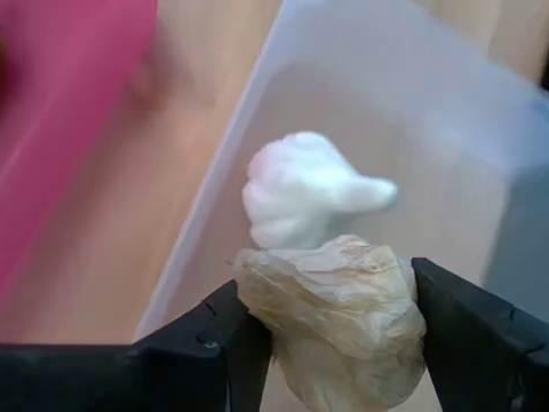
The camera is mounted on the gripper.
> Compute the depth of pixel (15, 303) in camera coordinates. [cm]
Roughly 16.8 cm from the viewpoint.
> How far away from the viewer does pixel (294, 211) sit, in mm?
The depth is 154 mm.
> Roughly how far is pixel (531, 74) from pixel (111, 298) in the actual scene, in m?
The distance is about 0.287 m.
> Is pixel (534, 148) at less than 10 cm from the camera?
No.
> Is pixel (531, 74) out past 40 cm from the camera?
No.
